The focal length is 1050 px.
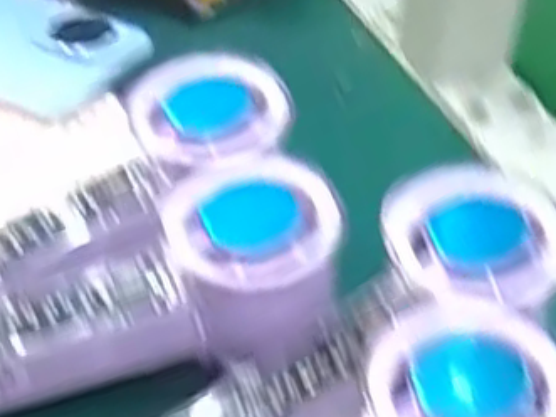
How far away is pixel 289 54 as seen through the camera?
49.5cm

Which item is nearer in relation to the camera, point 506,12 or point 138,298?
point 138,298

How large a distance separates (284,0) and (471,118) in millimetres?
114

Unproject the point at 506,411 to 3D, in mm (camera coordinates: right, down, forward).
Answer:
(61, 54, 283)

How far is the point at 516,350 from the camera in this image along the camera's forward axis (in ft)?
0.974

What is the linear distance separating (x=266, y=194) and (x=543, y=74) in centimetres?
35.1

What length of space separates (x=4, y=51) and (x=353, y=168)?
0.170 meters

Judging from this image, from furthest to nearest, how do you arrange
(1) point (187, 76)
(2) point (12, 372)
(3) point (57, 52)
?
(3) point (57, 52) > (1) point (187, 76) > (2) point (12, 372)

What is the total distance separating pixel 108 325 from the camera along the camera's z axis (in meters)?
0.335

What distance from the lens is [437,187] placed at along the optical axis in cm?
34.4

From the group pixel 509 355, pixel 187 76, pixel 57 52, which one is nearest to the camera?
pixel 509 355

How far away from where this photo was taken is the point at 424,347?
0.301 metres

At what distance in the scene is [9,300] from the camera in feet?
1.106

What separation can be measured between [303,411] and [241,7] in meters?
0.268

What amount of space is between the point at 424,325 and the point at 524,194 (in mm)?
64

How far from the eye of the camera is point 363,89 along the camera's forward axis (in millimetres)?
474

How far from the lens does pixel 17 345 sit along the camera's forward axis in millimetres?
332

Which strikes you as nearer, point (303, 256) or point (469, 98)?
point (303, 256)

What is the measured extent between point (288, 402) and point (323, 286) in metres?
0.037

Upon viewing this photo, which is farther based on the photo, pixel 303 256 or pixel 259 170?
pixel 259 170

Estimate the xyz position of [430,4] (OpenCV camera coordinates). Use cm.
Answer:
(7.2, -9.6, 49.1)

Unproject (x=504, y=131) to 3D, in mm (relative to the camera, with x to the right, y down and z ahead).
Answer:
(101, -34, 466)

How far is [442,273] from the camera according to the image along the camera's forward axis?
32.3 centimetres
